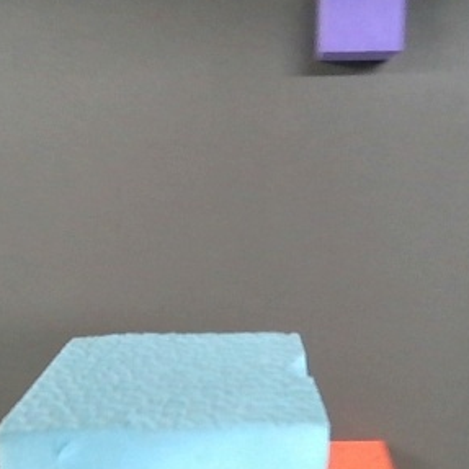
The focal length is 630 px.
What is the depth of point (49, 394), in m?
0.13
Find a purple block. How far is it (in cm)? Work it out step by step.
Pixel: (360, 2)
Edge pixels: (317, 15), (404, 15)
Size in pixels = 404 - 317 = 87 px
Actual size ≈ 6.4 cm
Depth = focal length · actual size / size in pixels = 630 · 6.4 / 87 = 46.3 cm
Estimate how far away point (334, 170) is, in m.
0.56
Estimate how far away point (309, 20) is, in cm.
53.5
